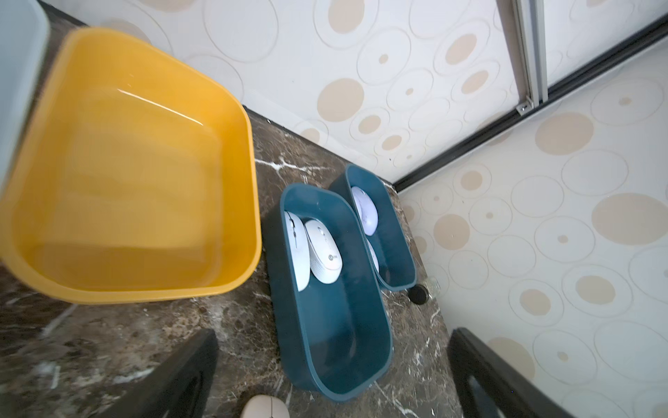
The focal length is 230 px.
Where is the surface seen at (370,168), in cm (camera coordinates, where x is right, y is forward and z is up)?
(12.6, 74.6, 12.0)

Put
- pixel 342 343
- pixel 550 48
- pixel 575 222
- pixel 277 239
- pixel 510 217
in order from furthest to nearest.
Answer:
1. pixel 510 217
2. pixel 575 222
3. pixel 550 48
4. pixel 342 343
5. pixel 277 239

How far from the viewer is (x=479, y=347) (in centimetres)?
7.8

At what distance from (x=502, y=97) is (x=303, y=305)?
67.6cm

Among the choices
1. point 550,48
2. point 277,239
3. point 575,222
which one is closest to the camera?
point 277,239

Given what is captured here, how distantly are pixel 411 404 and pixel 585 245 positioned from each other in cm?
51.5

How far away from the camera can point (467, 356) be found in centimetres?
8.2

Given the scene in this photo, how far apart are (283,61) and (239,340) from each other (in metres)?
0.40

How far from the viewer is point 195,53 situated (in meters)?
0.36

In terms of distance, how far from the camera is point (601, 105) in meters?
0.55

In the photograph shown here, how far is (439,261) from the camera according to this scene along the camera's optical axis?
73.4cm

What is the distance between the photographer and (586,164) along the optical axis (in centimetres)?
54.7

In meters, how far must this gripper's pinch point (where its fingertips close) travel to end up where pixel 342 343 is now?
0.29

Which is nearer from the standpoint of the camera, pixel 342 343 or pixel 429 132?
pixel 342 343

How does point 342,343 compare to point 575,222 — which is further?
point 575,222

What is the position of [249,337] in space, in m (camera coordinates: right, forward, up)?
(-0.090, 0.258, -0.133)

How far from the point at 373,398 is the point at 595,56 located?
32.92 inches

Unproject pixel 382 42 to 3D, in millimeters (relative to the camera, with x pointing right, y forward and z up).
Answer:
(92, 413, 276)

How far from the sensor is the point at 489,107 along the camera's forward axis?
61.9 cm

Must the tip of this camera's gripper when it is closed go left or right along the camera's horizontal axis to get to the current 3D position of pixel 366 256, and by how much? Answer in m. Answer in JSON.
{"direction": "right", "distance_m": 0.057}

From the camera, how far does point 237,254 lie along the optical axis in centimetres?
24.8

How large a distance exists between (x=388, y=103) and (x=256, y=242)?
0.45m

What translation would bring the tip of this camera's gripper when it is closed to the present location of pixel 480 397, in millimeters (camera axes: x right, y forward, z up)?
(51, -16, -10)

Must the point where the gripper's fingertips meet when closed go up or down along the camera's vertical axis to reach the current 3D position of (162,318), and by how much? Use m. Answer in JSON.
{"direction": "down", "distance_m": 0.043}

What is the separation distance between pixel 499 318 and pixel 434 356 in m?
0.23

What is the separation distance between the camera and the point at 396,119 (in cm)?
58.7

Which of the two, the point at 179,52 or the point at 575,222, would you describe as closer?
the point at 179,52
